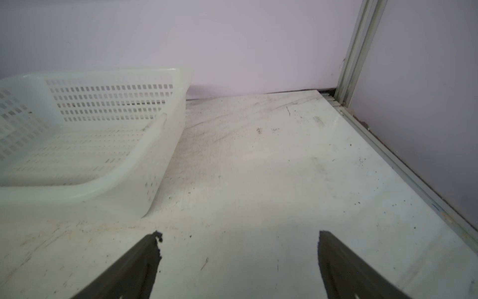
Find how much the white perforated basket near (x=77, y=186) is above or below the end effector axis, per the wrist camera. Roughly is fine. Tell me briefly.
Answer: About 0.01 m up.
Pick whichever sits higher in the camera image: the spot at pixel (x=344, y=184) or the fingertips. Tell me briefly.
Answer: The spot at pixel (x=344, y=184) is higher in the camera image.
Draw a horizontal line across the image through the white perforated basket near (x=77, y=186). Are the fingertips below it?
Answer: Yes.
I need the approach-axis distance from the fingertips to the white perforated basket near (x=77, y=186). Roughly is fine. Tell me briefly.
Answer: 0.03 m along the approach axis.
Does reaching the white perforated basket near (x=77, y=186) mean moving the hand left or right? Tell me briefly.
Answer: Left, I think.
